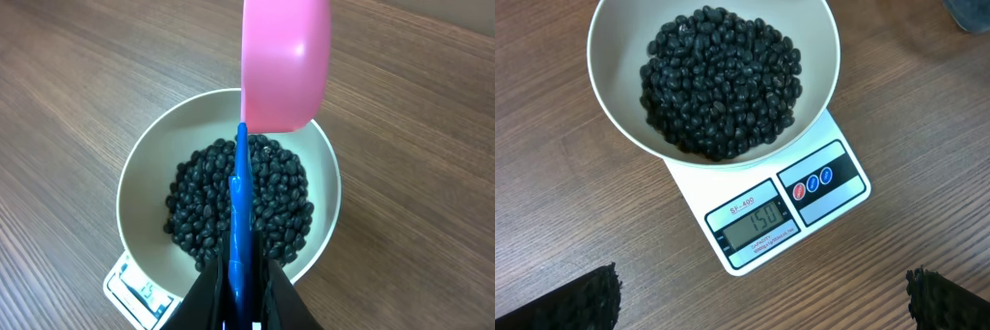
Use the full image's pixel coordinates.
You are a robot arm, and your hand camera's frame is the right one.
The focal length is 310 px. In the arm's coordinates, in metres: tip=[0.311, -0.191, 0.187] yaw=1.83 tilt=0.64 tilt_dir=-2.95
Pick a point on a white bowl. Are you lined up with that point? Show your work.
White bowl: pixel (607, 97)
Spot straight below the gripper: (759, 251)
Error right in the image ≈ -0.103 m
Error up in the image ≈ 0.102 m
Image right, in the arm's axes = (cos(yaw), sin(yaw)) = (cos(1.83), sin(1.83)) = (-0.256, 0.967)
Image up, in the arm's axes = (-sin(yaw), cos(yaw)) = (-0.967, -0.256)
Move = error right × image right + error up × image up = -0.103 × (-0.256, 0.967) + 0.102 × (-0.967, -0.256) = (-0.072, -0.126) m
Target = tip + move = (0.311, -0.191) + (-0.072, -0.126) = (0.239, -0.317) m
Length of the move = √((-0.072)² + (-0.126)²) = 0.145 m
Lined up (within 0.02 m)? 0.145 ≥ 0.02, so no
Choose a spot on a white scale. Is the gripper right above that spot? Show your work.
White scale: pixel (838, 197)
Spot straight below the gripper: (759, 251)
Error right in the image ≈ 0.070 m
Error up in the image ≈ 0.049 m
Image right, in the arm's axes = (cos(yaw), sin(yaw)) = (cos(1.83), sin(1.83)) = (-0.256, 0.967)
Image up, in the arm's axes = (-sin(yaw), cos(yaw)) = (-0.967, -0.256)
Move = error right × image right + error up × image up = 0.070 × (-0.256, 0.967) + 0.049 × (-0.967, -0.256) = (-0.065, 0.055) m
Target = tip + move = (0.311, -0.191) + (-0.065, 0.055) = (0.246, -0.136) m
Length of the move = √((-0.065)² + 0.055²) = 0.085 m
Lined up (within 0.02 m)? 0.085 ≥ 0.02, so no
